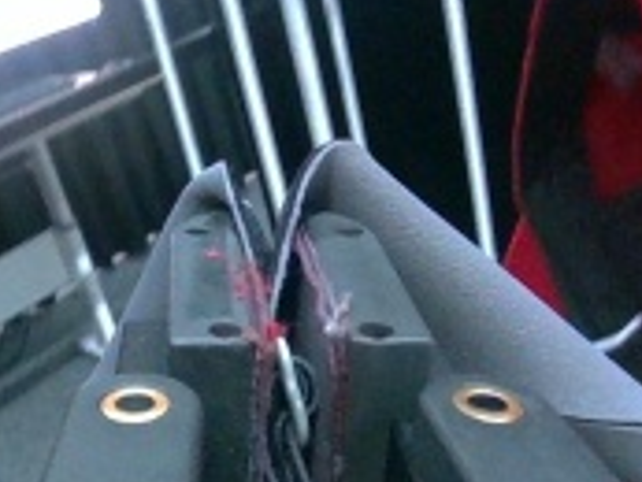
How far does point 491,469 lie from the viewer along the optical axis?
6.7 cm

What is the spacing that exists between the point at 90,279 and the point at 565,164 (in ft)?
5.732

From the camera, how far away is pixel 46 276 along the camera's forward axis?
1994mm

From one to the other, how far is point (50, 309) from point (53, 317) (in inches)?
2.61

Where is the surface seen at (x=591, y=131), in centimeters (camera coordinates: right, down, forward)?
(11.8, -4.9, 38.3)

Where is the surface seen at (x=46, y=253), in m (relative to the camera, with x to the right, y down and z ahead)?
(-0.703, 0.033, 1.984)

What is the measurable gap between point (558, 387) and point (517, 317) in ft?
0.035

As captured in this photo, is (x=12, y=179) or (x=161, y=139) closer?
(x=12, y=179)

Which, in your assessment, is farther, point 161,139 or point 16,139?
point 161,139

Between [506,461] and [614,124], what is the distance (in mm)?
330

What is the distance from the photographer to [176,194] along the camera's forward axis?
9.306ft

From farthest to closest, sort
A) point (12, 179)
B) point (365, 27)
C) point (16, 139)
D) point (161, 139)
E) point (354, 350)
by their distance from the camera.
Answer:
point (161, 139) → point (12, 179) → point (365, 27) → point (16, 139) → point (354, 350)

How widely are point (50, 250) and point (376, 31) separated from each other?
3.158 feet

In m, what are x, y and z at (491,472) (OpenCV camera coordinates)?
(0.013, 0.019, 0.067)

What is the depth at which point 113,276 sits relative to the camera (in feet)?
8.590

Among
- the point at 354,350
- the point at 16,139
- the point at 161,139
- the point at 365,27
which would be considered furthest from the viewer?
the point at 161,139

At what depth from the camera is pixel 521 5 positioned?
5.070ft

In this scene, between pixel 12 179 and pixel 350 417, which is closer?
pixel 350 417

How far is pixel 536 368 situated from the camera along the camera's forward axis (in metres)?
0.103

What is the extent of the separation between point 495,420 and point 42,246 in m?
2.030

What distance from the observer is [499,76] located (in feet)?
5.398

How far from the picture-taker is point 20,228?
89.41 inches

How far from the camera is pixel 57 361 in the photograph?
2168 millimetres
